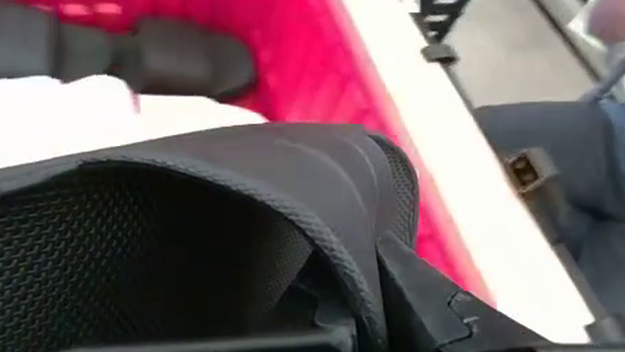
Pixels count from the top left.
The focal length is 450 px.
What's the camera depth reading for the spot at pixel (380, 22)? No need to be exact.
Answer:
About 664 mm.
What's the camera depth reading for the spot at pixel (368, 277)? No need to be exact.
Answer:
About 80 mm.
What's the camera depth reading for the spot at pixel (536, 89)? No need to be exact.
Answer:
About 2151 mm.
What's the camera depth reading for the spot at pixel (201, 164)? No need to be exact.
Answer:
About 74 mm.
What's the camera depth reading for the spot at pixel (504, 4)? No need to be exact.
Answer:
About 2459 mm.
